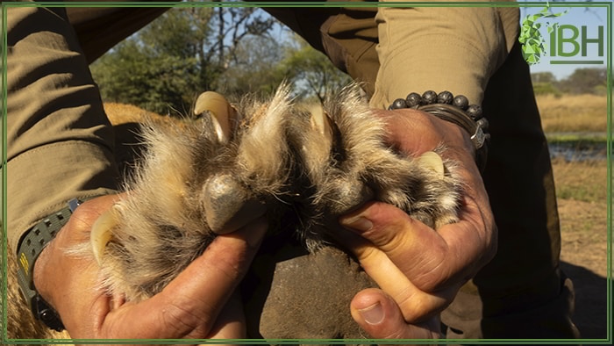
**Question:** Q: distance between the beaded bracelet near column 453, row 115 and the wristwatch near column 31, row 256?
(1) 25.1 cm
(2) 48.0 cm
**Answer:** (1) 25.1 cm

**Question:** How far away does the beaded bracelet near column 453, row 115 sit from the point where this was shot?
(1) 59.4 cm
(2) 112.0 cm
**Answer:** (1) 59.4 cm

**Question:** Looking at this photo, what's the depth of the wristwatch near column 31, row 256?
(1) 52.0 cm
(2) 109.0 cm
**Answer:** (1) 52.0 cm

